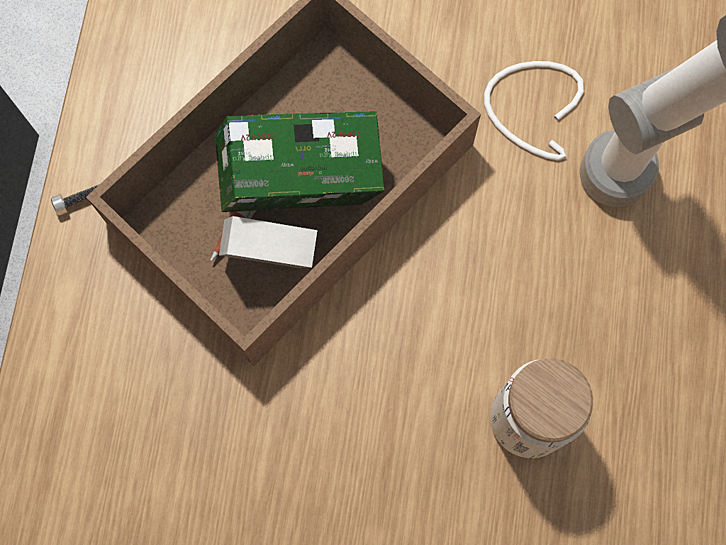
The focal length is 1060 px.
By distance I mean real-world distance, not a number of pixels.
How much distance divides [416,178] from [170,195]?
243 millimetres

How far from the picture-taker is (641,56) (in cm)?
105.3

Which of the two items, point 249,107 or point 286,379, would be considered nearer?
point 286,379

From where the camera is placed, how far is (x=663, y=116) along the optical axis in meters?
0.822

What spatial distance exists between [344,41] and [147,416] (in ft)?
1.349

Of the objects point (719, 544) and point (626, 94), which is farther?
point (719, 544)

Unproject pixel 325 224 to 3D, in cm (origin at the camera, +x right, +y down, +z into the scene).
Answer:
(-3.5, -4.5, 100.6)

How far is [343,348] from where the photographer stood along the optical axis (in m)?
0.978

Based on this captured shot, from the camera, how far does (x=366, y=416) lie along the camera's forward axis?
962 millimetres

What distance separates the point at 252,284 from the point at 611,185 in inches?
13.61

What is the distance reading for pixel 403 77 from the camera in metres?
1.007

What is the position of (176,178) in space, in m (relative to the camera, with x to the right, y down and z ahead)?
(-0.180, -0.090, 1.019)

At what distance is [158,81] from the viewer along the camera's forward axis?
1.048 metres

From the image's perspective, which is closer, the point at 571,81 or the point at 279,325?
the point at 279,325

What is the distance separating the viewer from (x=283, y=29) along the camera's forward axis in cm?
98.7

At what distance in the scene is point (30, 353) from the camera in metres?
0.978

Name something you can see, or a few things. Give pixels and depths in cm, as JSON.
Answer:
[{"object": "bolt", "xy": [69, 201], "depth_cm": 100.2}]

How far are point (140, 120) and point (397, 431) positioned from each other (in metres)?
0.392
